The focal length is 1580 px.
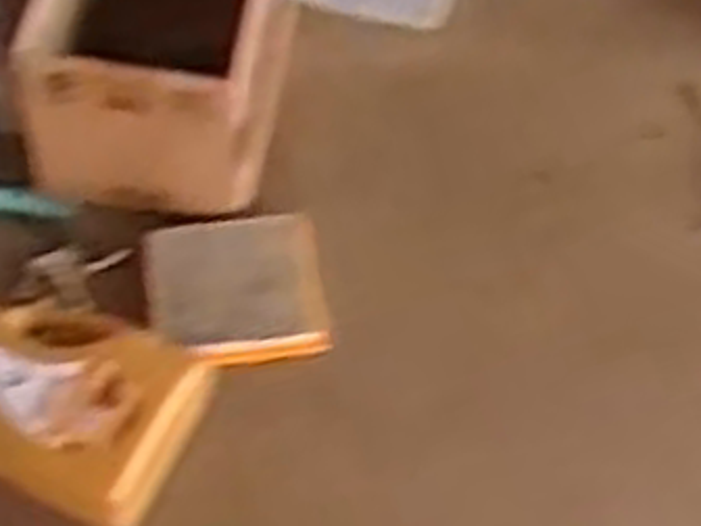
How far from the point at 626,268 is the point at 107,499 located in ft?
2.308

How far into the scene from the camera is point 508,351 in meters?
1.933

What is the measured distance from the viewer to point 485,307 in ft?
6.417

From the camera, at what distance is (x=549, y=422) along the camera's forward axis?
188.6 centimetres

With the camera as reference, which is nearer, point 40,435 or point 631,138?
point 40,435

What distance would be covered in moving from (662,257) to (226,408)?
22.42 inches

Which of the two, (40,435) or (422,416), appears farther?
(422,416)

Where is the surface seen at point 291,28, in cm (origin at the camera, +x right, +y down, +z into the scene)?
(-8.0, -31.7, 211.6)

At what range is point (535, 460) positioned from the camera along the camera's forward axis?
6.145 ft

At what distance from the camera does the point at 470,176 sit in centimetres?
202.1

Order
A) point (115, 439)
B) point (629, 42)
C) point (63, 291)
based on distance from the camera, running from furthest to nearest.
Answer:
point (629, 42) > point (63, 291) > point (115, 439)

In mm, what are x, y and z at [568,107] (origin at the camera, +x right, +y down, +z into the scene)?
(284, -203, 2055)

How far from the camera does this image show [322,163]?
2049mm

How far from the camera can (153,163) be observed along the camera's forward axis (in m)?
1.876

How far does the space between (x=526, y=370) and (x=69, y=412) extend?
1.824ft

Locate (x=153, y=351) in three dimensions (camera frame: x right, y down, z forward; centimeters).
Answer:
(-21.9, 9.8, 175.8)

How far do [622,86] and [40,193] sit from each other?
2.500ft

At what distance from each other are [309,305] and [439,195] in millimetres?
247

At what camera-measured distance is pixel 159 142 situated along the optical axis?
1855 mm

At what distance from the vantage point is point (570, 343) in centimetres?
189.8

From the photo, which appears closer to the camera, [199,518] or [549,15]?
[199,518]

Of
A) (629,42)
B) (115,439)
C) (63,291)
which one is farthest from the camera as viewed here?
(629,42)

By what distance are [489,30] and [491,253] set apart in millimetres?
331
